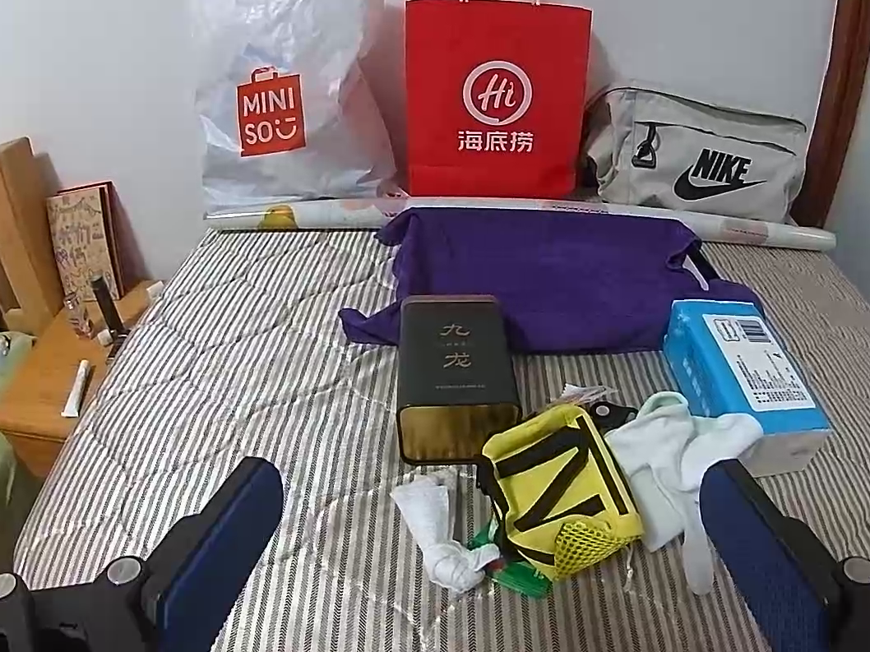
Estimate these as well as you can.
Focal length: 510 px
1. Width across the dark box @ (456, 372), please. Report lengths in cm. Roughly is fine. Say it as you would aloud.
eight centimetres
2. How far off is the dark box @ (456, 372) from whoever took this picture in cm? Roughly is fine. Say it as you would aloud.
thirty-three centimetres
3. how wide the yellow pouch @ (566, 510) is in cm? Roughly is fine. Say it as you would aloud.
eight centimetres
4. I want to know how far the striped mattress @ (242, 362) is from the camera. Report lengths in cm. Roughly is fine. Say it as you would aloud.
forty-one centimetres
